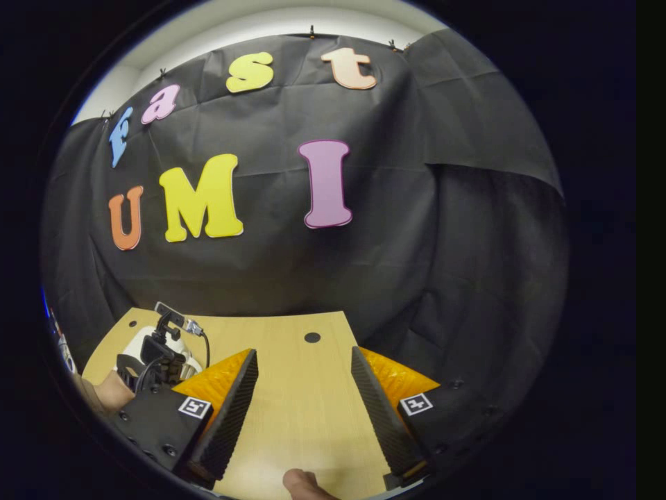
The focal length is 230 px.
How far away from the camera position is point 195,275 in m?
0.68

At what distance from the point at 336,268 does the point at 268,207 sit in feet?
1.07

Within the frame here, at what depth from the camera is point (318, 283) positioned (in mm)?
759

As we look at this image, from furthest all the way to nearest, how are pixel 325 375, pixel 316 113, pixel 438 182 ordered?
pixel 438 182, pixel 316 113, pixel 325 375

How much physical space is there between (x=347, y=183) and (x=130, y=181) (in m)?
0.88

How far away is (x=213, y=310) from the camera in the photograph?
738mm

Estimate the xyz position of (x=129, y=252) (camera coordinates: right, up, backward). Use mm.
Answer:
(-868, -7, -627)

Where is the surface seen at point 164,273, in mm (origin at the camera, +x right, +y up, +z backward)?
(-667, -108, -670)

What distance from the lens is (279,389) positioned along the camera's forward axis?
432mm

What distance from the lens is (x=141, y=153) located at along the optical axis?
1.759ft

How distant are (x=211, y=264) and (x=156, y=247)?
26.8cm

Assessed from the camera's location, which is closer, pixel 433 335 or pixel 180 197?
pixel 180 197

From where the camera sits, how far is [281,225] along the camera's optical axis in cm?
67.2

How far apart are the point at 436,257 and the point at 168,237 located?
3.460ft

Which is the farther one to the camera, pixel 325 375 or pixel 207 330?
pixel 207 330

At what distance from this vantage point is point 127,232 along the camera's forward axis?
2.004 ft

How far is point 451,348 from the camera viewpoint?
0.76m

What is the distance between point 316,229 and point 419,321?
2.293 feet

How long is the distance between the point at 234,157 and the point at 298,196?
27.1 centimetres

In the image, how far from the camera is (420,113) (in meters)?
0.67

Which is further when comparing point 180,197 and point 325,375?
point 180,197

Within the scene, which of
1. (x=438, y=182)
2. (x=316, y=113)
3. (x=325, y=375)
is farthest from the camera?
(x=438, y=182)

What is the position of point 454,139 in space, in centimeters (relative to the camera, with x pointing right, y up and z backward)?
(45.8, 44.8, -60.5)
